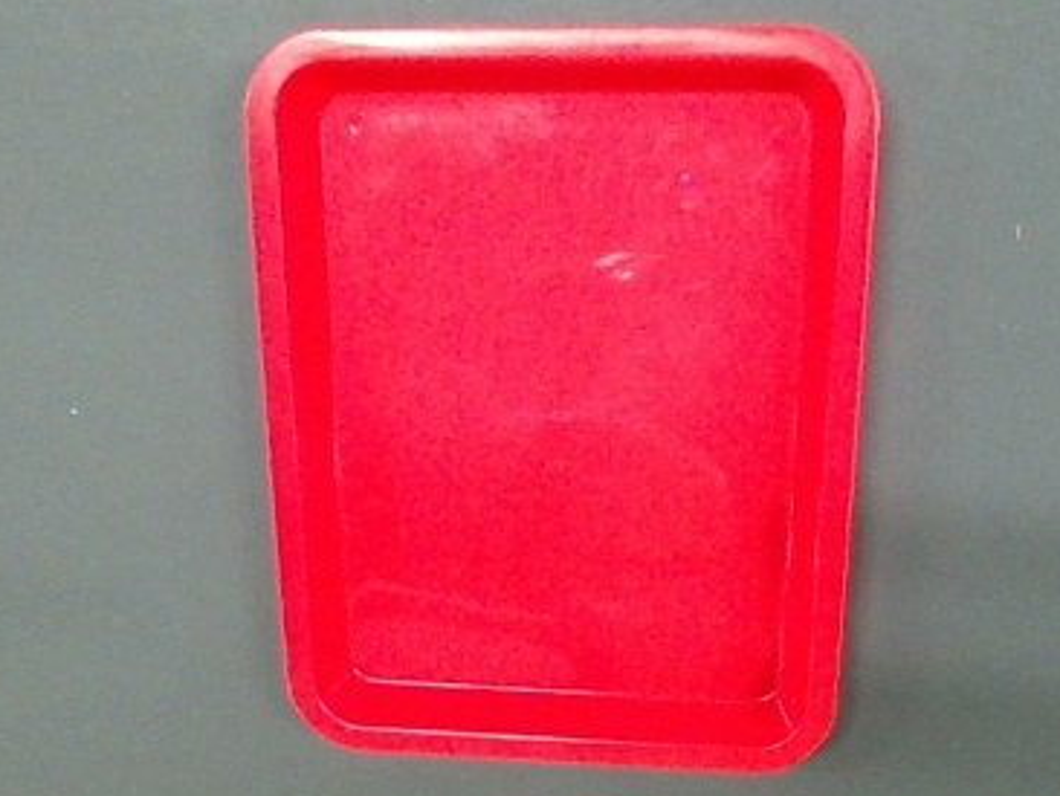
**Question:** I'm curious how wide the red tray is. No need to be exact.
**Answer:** Roughly 26cm.

